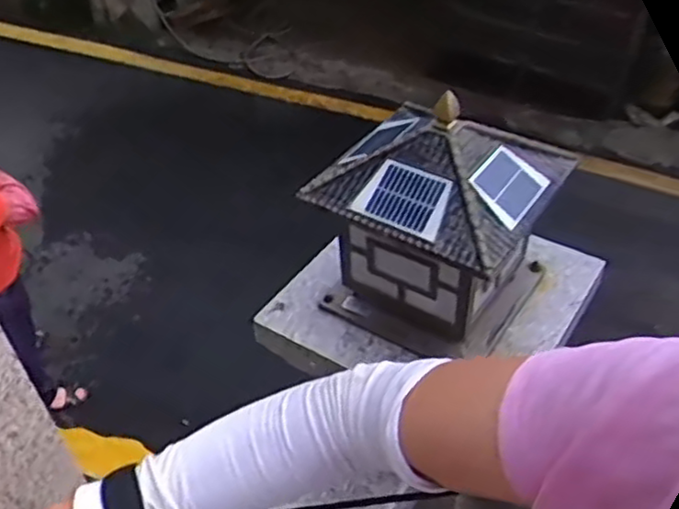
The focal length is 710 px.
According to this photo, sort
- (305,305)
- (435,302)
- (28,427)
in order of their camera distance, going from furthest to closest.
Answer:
1. (305,305)
2. (435,302)
3. (28,427)

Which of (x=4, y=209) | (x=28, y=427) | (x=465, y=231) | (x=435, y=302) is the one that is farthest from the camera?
(x=4, y=209)

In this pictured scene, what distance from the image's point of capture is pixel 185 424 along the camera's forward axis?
110.76 inches

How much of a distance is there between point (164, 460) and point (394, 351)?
439mm

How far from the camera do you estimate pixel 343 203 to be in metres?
0.775

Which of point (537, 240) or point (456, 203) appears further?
point (537, 240)

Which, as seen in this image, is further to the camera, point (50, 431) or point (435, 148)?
point (435, 148)

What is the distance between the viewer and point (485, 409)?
1.279ft

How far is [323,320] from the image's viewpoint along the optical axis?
904mm

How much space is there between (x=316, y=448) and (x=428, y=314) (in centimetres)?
42.5

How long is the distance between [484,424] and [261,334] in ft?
1.836

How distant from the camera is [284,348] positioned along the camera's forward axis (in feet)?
2.997

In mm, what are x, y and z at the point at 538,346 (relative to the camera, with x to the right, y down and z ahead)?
(246, 114, 878)

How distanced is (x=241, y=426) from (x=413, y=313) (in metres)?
0.432

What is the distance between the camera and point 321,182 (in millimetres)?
789

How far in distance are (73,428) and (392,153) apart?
2.270 meters

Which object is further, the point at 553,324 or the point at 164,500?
the point at 553,324

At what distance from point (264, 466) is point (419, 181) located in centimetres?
40.0

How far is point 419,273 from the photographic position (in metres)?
0.804

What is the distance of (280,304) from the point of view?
3.051 feet

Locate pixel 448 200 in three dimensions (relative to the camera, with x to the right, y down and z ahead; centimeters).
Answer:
(11.2, -5.5, 73.2)

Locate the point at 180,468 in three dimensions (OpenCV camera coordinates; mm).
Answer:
(-101, 135, 452)

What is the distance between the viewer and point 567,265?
94.6 cm
